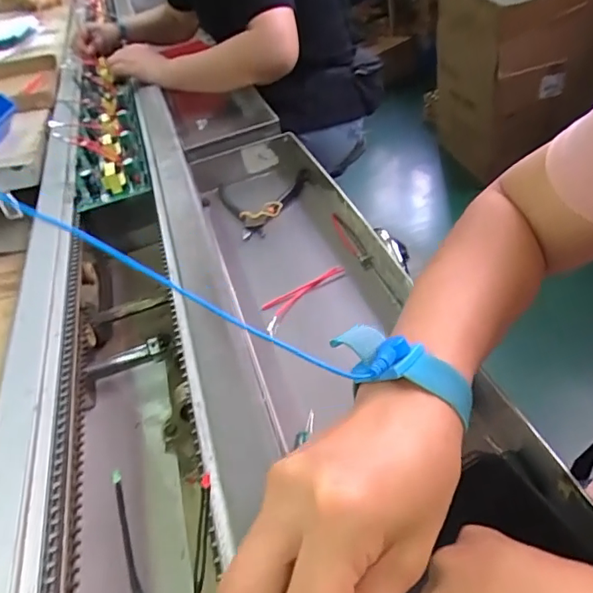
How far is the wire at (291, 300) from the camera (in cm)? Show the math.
Opposite edges: (266, 330), (342, 267)
Physical size ≈ 10.2 cm
Size in the image = √((342 - 266)² + (330 - 267)²) = 99 px
Focal length ≈ 510 px
Distance = focal length · physical size / size in the image = 510 · 10.2 / 99 = 52.5 cm
